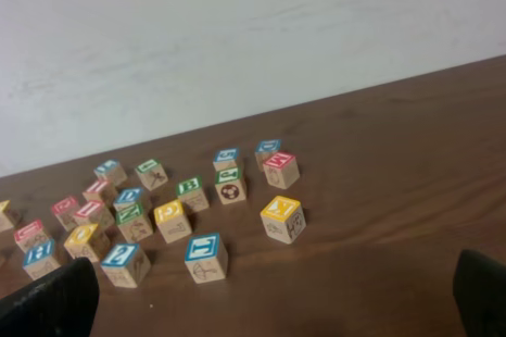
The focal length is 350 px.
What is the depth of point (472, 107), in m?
0.466
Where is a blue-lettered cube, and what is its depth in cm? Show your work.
Position in the image: (125, 264)
Endpoints: (111, 280), (142, 249)
Span in the image = sqrt((142 - 111)^2 + (280 - 249)^2) = 44 px
Real span ≈ 4.1 cm
Distance = focal length * real span / span in the image = 350 * 4.1 / 44 = 32.6 cm
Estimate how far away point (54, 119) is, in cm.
62.1
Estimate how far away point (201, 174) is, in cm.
49.1
